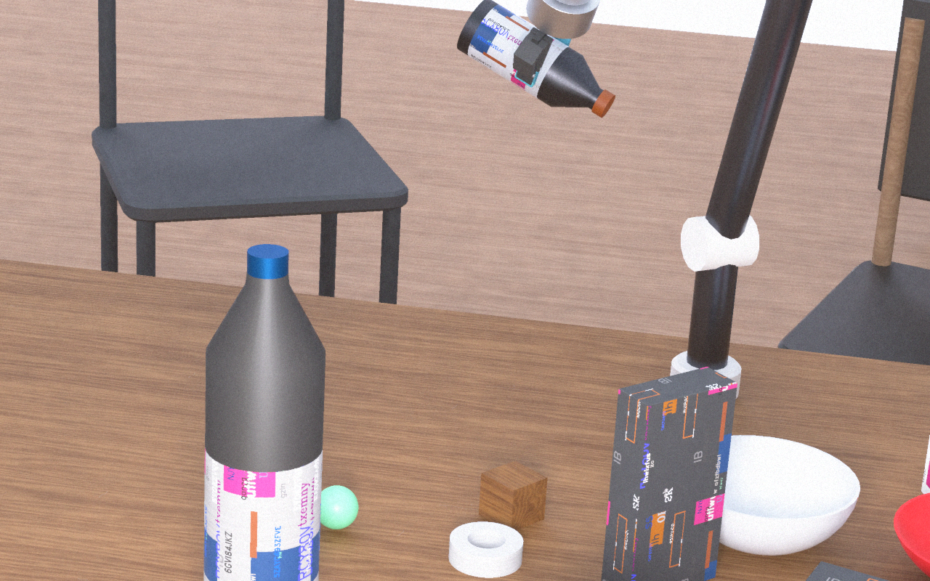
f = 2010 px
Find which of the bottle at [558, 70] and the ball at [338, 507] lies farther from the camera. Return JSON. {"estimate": "bottle"}
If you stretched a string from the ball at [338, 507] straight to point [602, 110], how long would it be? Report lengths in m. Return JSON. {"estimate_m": 0.74}
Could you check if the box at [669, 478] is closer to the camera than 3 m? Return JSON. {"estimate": true}
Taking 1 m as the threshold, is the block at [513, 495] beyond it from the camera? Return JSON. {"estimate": true}
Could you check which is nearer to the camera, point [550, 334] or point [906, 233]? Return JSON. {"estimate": "point [550, 334]"}
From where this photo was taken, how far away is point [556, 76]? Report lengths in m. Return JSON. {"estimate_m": 2.26}
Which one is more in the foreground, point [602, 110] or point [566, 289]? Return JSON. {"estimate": "point [602, 110]"}
